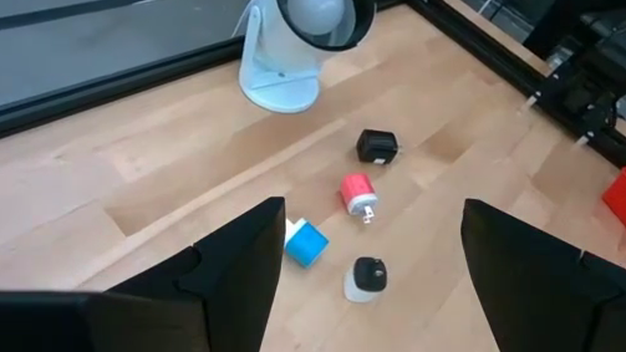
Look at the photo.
Q: Which vertical direction in the image is the blue block located at column 305, row 241 from the black block located at column 377, row 144? Answer up or down. Return JSON.
A: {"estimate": "down"}
Q: Hey, can you tell me if the black block located at column 377, row 144 is narrower than 3 cm? Return JSON.
A: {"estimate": false}
Q: If the blue block located at column 305, row 241 marks the destination, how far should the red charger located at column 360, row 193 travel left/right, up/down and forward/back as the camera sees it? Report lengths in cm. Use signs: + is right and down and forward. Return JSON.
A: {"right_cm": -5.3, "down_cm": 3.6, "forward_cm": -6.1}
